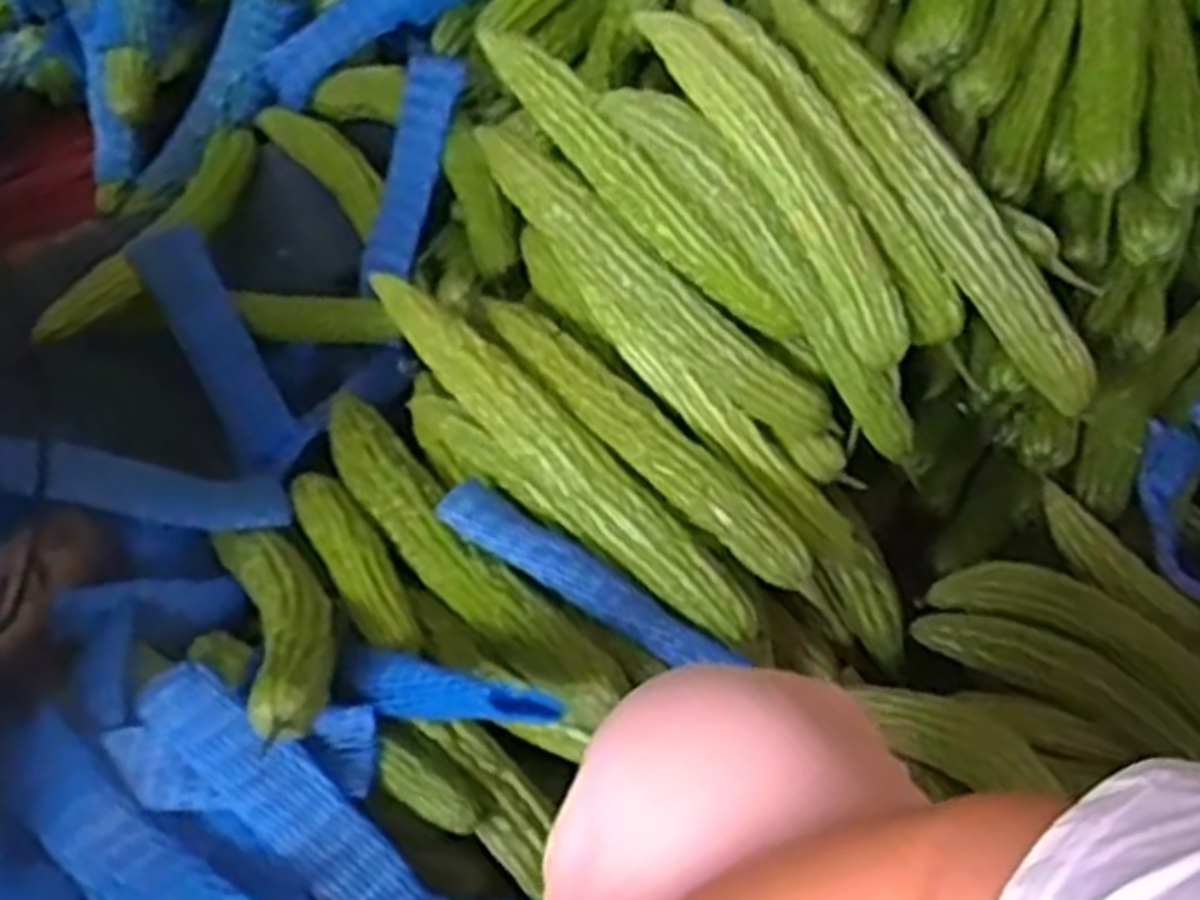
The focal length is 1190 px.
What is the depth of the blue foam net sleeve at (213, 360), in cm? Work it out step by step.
Endpoints: (156, 233), (280, 464)
Actual span ≈ 22.4 cm
Span in the image = sqrt((280 - 156)^2 + (464 - 233)^2) = 262 px
Depth = focal length * actual span / span in the image = 1190 * 22.4 / 262 = 101.7 cm
